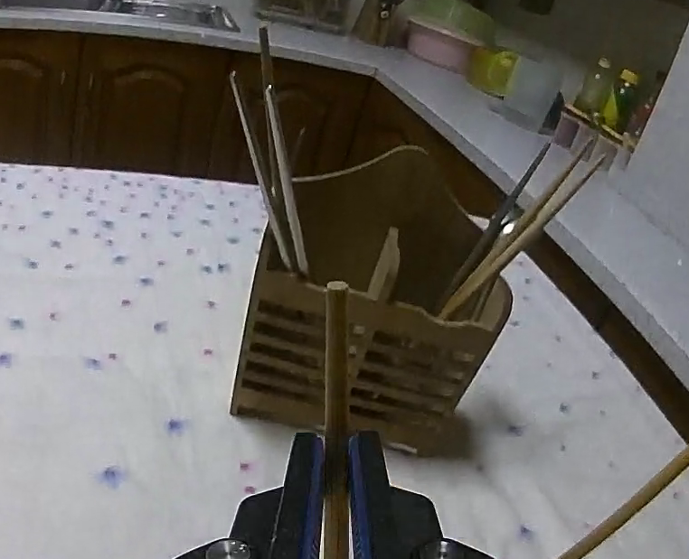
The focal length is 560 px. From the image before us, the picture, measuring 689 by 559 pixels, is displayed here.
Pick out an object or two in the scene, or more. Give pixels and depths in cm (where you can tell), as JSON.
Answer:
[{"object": "wooden utensil holder", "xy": [375, 347], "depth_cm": 32.1}, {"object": "sink", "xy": [86, 1]}]

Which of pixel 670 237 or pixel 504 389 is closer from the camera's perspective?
pixel 504 389

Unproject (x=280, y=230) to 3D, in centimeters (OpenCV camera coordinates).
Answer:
(-3.3, -2.6, 28.9)

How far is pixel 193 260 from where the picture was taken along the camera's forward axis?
0.487 m

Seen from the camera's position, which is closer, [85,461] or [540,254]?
[85,461]

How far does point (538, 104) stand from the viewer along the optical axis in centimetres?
119.2

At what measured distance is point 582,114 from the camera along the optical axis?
1.126 meters

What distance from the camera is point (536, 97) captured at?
1.185 meters

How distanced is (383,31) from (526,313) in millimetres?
1334

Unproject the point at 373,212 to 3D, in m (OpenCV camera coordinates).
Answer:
(0.018, -0.042, 0.345)

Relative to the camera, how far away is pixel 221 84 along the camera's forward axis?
4.062 feet

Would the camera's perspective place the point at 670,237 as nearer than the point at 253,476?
No

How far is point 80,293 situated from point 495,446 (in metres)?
0.342

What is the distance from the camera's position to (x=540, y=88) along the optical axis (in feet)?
3.857

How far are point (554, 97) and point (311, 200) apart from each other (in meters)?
1.055

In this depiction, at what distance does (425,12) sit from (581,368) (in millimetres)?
1475

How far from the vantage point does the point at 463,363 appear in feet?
1.072

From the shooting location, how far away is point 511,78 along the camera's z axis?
3.861 feet
